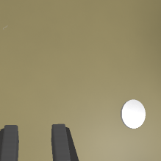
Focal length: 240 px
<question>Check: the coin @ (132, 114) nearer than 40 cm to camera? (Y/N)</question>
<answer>Y</answer>
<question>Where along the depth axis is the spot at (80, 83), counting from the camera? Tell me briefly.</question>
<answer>18.3 cm from the camera.</answer>
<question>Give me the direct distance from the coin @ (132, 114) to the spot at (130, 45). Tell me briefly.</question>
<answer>About 5.8 cm apart.</answer>
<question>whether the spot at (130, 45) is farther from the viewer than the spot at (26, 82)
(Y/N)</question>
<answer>Y</answer>
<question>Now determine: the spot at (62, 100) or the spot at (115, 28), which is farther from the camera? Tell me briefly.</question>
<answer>the spot at (115, 28)</answer>
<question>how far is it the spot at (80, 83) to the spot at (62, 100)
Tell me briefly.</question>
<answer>My estimate is 1.9 cm.</answer>
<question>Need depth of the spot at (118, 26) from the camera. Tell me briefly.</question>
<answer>Estimated at 20.6 cm.</answer>
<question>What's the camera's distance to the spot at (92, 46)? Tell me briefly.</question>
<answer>19.3 cm.</answer>
